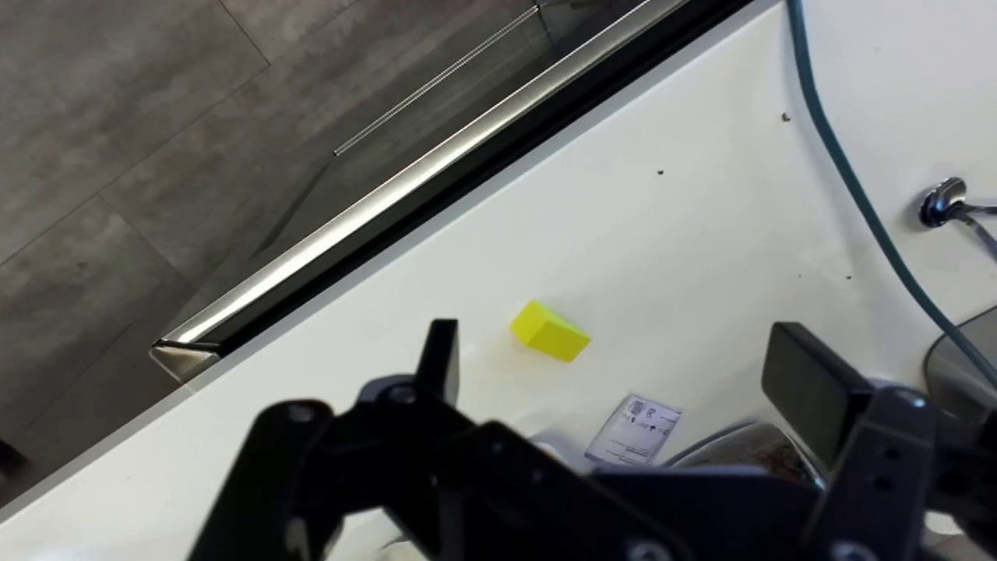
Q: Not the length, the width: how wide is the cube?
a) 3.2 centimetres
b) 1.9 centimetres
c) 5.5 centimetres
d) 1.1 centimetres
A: a
